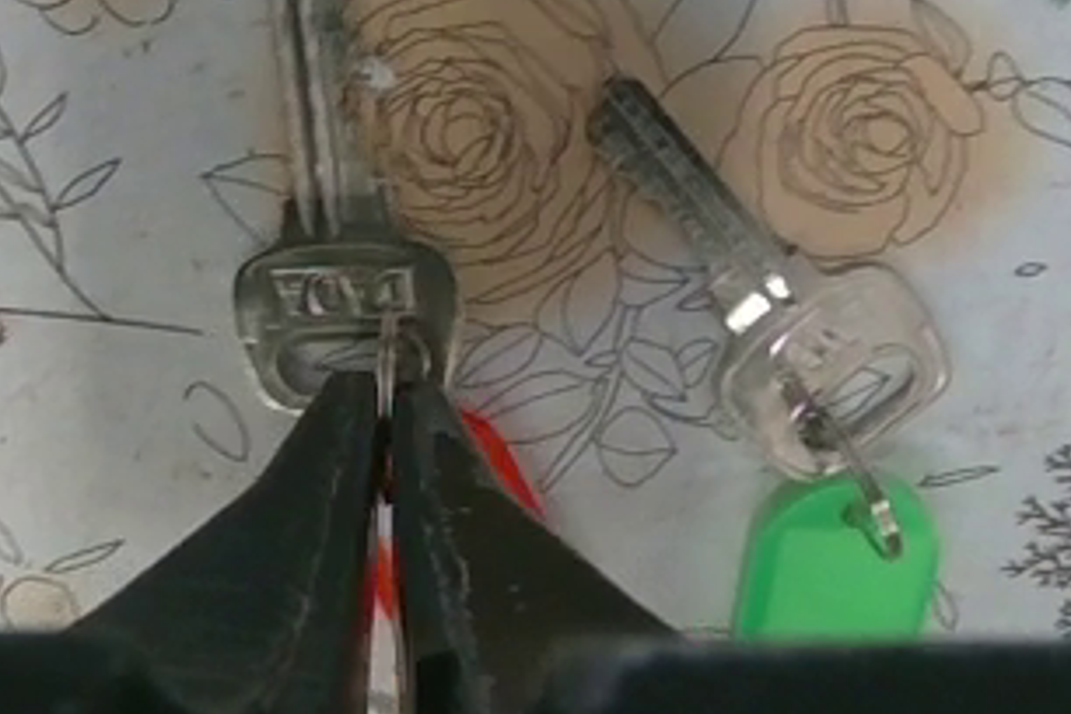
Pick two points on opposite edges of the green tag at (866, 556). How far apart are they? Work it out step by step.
Actual size: about 2.2 cm
Edge pixels: (743, 556), (939, 556)
Size in pixels = 939 - 743 = 196 px
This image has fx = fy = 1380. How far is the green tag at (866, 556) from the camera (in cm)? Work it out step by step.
Depth = focal length * actual size / size in pixels = 1380 * 2.2 / 196 = 15.5 cm
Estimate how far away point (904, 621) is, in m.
0.159
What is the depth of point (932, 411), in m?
0.156
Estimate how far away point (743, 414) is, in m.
0.155
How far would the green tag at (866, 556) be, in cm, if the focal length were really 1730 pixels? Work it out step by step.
Depth = focal length * actual size / size in pixels = 1730 * 2.2 / 196 = 19.4 cm
